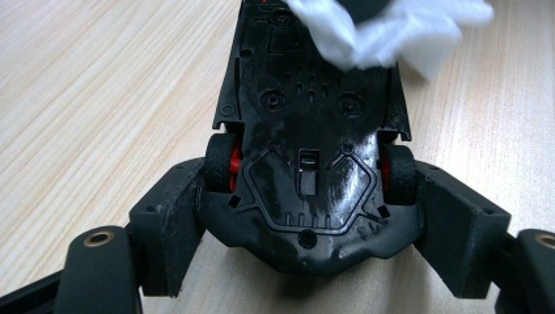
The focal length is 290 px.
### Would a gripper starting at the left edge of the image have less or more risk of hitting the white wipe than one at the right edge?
less

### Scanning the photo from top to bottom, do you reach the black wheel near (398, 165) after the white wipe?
yes

